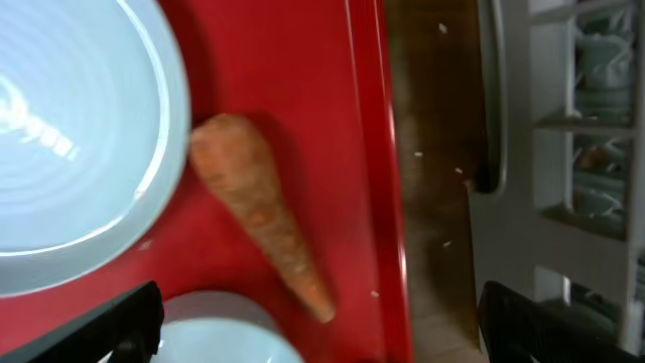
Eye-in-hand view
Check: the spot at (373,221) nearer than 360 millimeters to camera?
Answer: Yep
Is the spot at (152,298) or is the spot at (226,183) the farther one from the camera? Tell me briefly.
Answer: Probably the spot at (226,183).
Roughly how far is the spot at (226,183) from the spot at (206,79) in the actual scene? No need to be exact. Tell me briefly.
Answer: ~60 millimeters
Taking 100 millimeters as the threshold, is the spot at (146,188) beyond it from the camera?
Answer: Yep
